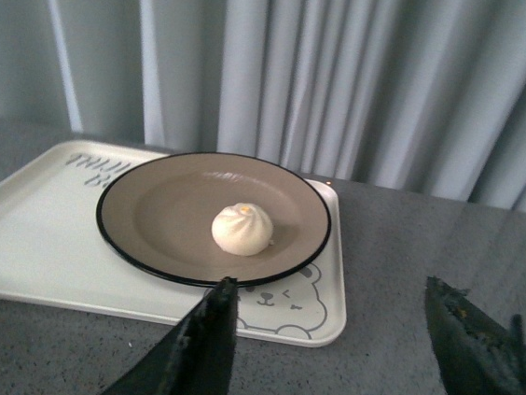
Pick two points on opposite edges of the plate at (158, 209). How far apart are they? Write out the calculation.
Real size ≈ 22.7 cm
Edges: (96, 219), (330, 219)
Size in pixels = 330 − 96 = 234 px
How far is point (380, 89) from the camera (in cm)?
52.1
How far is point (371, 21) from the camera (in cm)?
45.6
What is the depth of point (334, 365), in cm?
30.3
